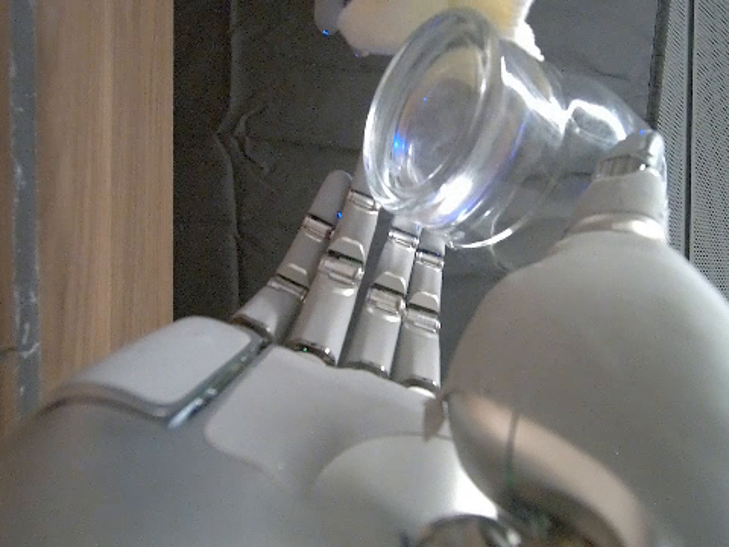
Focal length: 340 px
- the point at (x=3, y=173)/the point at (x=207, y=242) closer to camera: the point at (x=3, y=173)
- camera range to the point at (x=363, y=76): 500 mm
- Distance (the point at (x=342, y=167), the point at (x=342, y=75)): 121 mm
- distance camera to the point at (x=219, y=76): 466 mm
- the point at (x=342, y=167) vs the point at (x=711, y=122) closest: the point at (x=342, y=167)
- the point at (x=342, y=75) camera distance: 494 mm
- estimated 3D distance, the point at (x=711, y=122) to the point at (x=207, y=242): 1315 mm
